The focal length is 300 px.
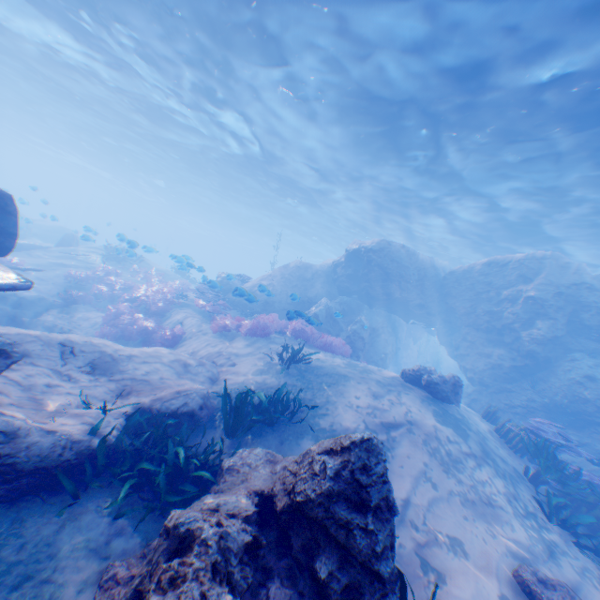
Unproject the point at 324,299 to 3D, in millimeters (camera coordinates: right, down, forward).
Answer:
(1348, -25, 16281)

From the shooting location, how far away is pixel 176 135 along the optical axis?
76.6ft

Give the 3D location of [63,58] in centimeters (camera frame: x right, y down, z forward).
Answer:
(-1439, -1467, 1823)

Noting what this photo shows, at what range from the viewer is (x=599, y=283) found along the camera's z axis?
13.4 metres

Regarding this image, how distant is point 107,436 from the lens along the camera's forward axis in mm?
4281

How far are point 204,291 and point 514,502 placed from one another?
15.6 metres

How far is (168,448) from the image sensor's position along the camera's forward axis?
15.0ft

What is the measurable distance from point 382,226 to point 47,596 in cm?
2760

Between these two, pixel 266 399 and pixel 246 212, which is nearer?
pixel 266 399

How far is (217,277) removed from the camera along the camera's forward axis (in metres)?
19.4

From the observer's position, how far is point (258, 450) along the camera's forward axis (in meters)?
4.60

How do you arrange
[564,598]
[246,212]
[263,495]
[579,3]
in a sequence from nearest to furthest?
[263,495] → [564,598] → [579,3] → [246,212]

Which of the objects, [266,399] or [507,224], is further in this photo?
[507,224]

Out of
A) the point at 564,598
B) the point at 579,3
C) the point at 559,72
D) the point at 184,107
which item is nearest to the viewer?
the point at 564,598

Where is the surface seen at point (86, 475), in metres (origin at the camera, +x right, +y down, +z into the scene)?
(-2.95, 2.43, 4.14)

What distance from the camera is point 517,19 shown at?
320 inches

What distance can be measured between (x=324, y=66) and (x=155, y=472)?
1435cm

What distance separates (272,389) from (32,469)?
5265 millimetres

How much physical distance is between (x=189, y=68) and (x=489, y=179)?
1606 centimetres

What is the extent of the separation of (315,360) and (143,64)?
1794 centimetres

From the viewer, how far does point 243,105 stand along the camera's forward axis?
53.9 ft

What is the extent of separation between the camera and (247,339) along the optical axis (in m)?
11.8

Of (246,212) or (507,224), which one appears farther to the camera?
(246,212)
